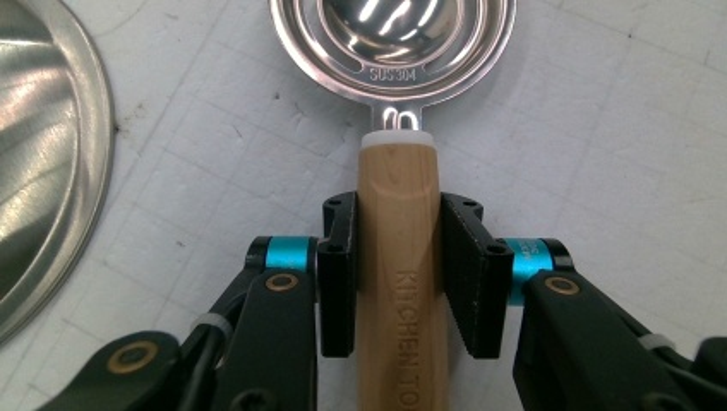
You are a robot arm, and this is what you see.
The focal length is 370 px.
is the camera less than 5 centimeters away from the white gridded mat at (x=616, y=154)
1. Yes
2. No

2.

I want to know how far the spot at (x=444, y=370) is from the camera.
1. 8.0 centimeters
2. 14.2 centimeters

1.

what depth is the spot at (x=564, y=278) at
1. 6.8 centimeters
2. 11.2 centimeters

1.

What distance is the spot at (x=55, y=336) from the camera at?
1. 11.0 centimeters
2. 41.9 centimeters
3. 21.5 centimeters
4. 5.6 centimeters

1.

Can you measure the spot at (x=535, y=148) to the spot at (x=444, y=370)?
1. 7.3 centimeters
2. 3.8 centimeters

1.

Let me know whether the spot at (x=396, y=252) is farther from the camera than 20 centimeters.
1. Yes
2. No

2.

